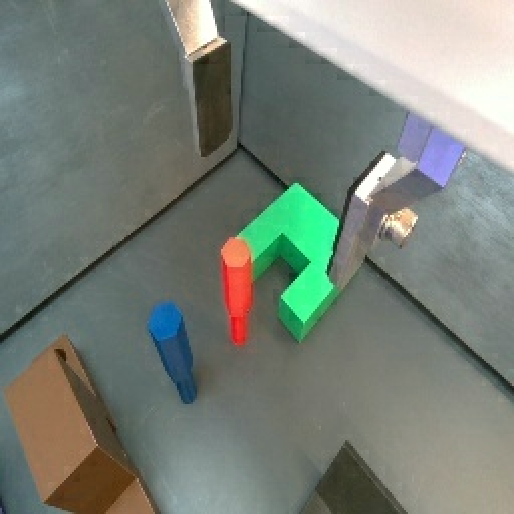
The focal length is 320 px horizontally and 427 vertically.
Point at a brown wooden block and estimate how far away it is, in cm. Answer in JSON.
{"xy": [71, 432], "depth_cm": 17.1}
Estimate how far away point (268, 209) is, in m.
0.347
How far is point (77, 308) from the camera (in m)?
0.322
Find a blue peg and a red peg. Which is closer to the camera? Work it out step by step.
Blue peg: at (173, 352), depth ~ 21.1 cm
Red peg: at (239, 292), depth ~ 24.3 cm
Depths: 21.1 < 24.3
Answer: blue peg
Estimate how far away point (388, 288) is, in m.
0.337
